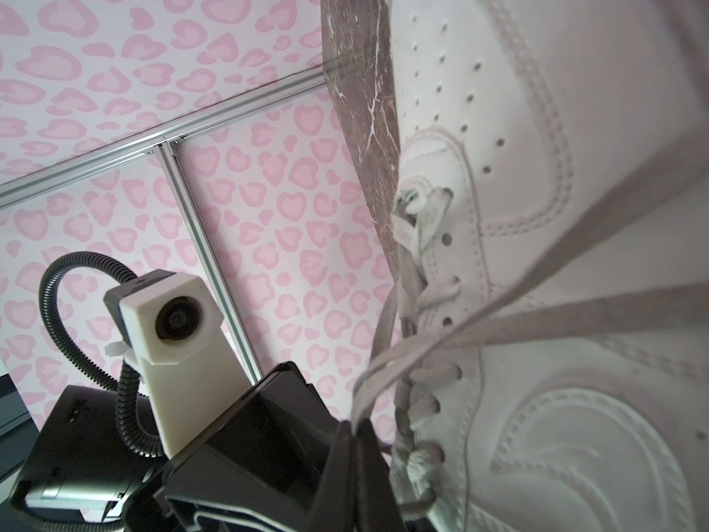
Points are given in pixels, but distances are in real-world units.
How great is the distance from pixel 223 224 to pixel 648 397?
0.767 m

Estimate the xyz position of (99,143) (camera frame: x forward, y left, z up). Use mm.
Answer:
(642, 548, 246)

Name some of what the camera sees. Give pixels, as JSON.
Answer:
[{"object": "flat whitish lace", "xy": [577, 309]}]

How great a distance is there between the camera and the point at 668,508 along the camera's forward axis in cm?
6.5

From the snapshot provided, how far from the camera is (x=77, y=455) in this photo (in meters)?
0.165

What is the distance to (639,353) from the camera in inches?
2.54

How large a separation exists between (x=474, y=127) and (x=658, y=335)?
6.0cm

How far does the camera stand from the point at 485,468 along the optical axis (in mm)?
85

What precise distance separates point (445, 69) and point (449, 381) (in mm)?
86

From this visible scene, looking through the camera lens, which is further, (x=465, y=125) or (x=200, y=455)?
(x=200, y=455)

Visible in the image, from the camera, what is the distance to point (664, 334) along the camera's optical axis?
6.2 cm

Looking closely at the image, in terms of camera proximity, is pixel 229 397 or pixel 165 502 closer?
pixel 165 502

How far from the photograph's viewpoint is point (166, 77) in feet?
1.743

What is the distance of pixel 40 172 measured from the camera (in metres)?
0.652

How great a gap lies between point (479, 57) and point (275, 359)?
0.774m

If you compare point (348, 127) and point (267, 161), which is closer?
point (348, 127)

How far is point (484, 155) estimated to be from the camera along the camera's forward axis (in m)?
0.077

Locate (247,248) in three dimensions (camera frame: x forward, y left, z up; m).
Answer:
(0.730, 0.261, 0.039)
